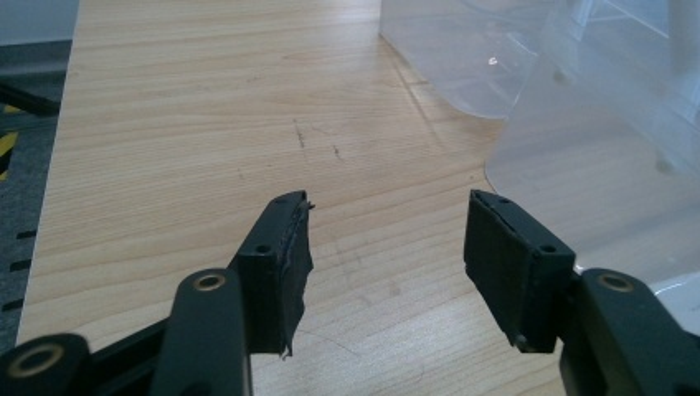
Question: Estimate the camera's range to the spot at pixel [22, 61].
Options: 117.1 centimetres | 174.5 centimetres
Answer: 117.1 centimetres

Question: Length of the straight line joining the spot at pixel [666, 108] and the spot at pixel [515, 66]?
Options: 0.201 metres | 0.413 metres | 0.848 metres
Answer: 0.201 metres

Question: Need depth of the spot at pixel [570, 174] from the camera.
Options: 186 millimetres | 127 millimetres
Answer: 186 millimetres

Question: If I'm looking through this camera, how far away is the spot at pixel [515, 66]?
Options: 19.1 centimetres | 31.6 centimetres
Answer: 31.6 centimetres

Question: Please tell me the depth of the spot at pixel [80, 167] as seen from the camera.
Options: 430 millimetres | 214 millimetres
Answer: 214 millimetres

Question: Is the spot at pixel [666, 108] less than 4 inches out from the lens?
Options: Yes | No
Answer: No

